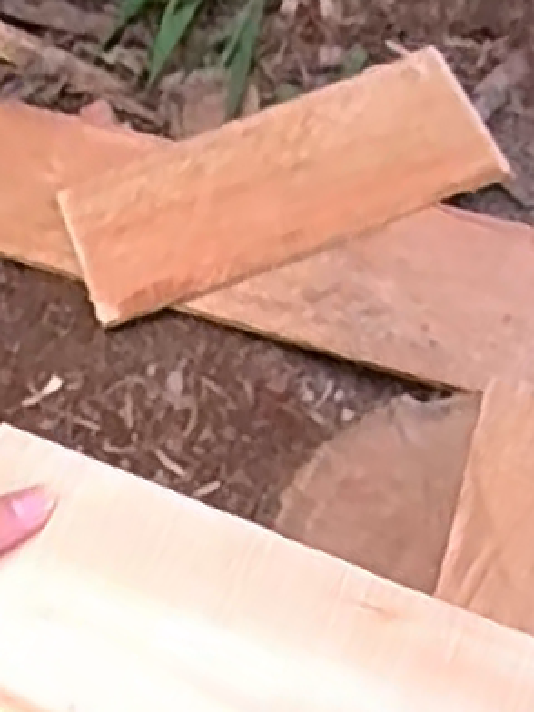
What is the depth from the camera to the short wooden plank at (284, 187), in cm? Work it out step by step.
Edges: (78, 261), (476, 109)
True size parallel to the image plane ≈ 24.9 cm
Size in the image = sqrt((476 - 78)^2 + (261 - 109)^2) = 426 px
Focal length ≈ 1250 px
Distance = focal length * true size / size in the image = 1250 * 24.9 / 426 = 73.1 cm
